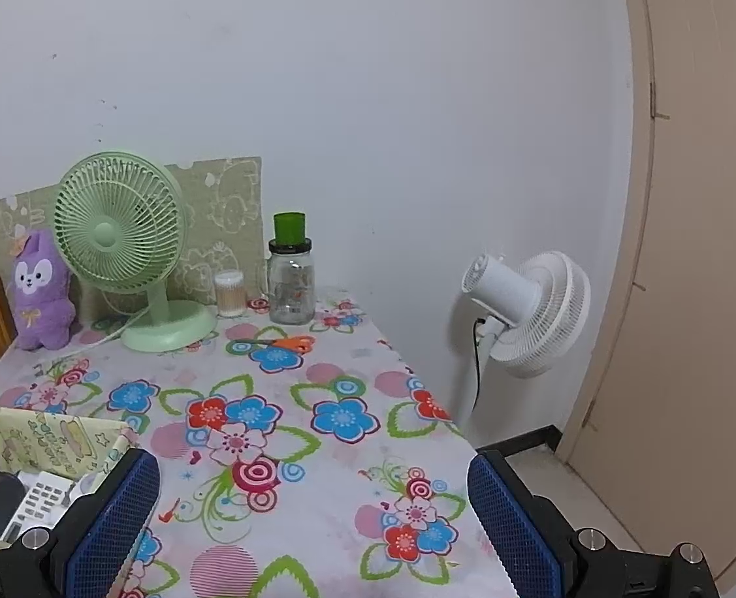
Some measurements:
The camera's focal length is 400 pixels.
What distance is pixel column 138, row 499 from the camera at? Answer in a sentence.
From the viewpoint of this photo, pixel column 138, row 499 is 82 mm away.
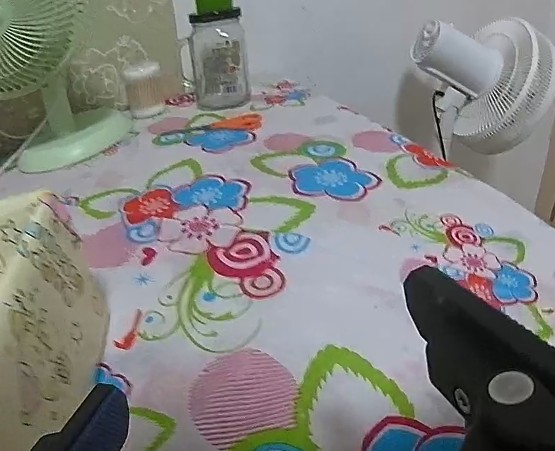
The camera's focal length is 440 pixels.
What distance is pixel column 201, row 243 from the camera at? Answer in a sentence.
From the viewpoint of this photo, pixel column 201, row 243 is 327 mm away.
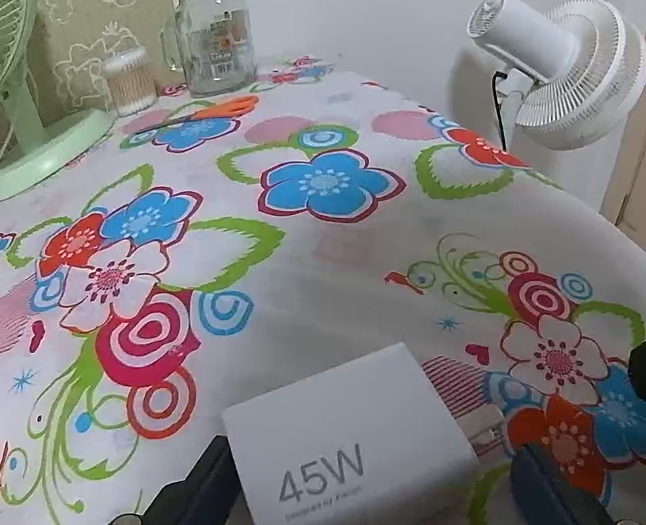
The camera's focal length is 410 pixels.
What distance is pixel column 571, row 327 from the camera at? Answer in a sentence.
From the viewpoint of this photo, pixel column 571, row 327 is 137 mm away.
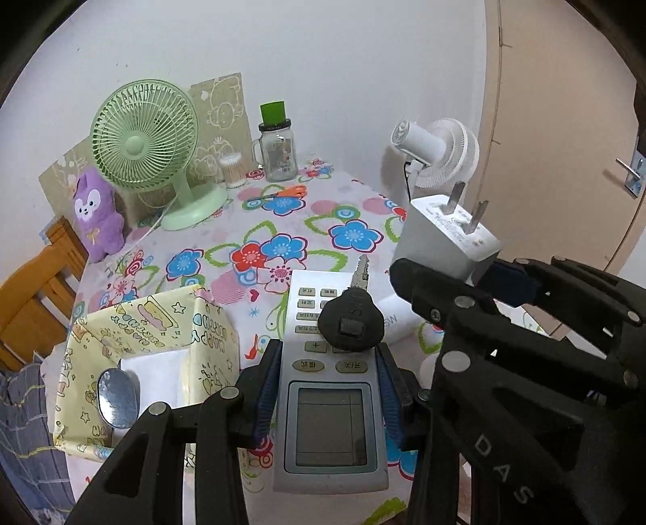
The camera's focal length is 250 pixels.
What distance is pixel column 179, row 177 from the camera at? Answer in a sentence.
From the viewpoint of this photo, pixel column 179, row 177 is 420 mm away.
